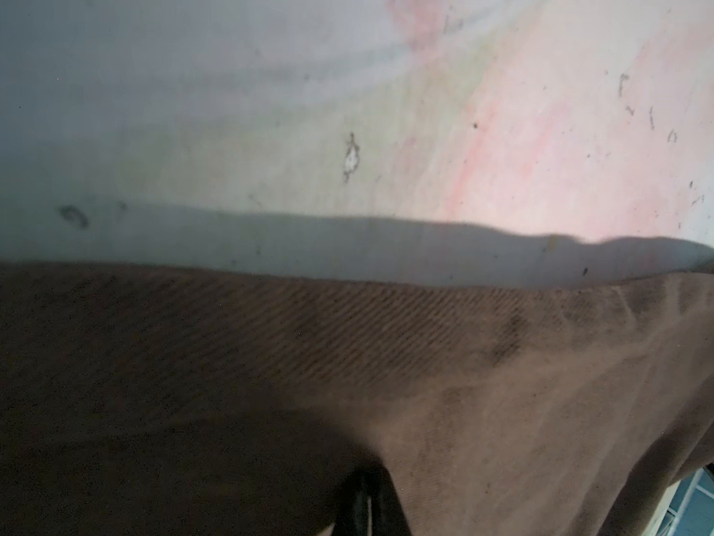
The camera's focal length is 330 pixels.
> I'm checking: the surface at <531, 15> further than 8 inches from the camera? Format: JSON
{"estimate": false}
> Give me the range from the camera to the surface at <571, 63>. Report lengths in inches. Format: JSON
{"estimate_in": 3.8}
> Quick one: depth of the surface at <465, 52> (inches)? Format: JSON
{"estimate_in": 3.0}
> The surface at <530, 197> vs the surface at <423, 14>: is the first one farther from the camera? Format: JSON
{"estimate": true}
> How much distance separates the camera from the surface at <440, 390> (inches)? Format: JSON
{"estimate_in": 3.4}
